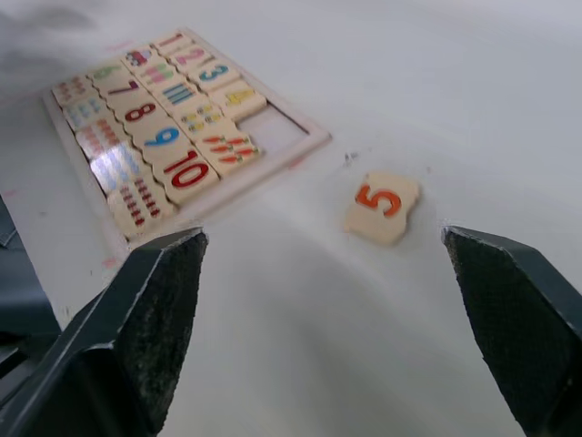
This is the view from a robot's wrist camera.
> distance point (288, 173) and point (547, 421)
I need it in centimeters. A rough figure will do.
approximately 15 centimeters
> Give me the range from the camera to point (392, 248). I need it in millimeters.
approximately 153 millimeters
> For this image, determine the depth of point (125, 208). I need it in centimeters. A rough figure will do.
approximately 19 centimeters
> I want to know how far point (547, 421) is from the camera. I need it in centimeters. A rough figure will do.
approximately 6 centimeters
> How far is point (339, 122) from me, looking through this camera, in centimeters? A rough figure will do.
approximately 21 centimeters
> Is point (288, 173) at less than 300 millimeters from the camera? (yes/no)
yes
